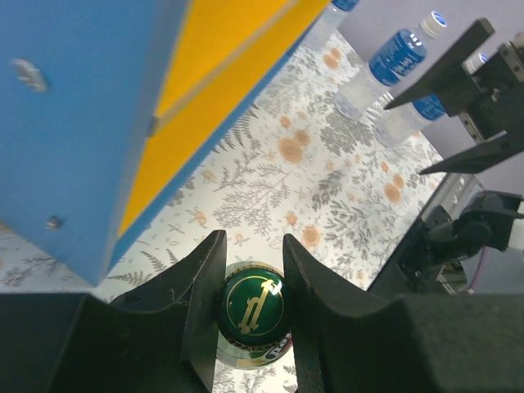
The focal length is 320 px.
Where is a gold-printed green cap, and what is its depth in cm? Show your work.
Position in the image: (251, 310)
Endpoints: (250, 265), (254, 349)
Span in the image = sqrt((254 - 250)^2 + (349 - 265)^2) = 84 px
Actual span: about 2.7 cm
Distance = focal length * actual span / span in the image = 320 * 2.7 / 84 = 10.3 cm
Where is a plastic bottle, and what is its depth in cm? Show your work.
Position in the image: (404, 51)
Endpoints: (378, 50), (403, 76)
Span in the image = sqrt((403 - 378)^2 + (76 - 50)^2) = 36 px
Actual span: about 5.9 cm
Distance = focal length * actual span / span in the image = 320 * 5.9 / 36 = 52.4 cm
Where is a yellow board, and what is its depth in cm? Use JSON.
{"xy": [175, 142], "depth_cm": 25.5}
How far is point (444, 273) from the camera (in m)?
0.57
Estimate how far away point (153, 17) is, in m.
0.06
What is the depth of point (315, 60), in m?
0.65
